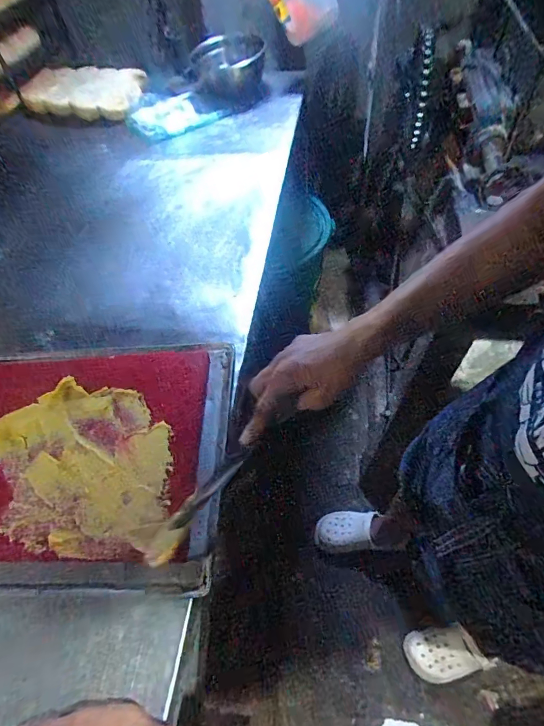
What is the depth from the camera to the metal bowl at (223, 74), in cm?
106.6
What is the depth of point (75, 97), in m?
1.06
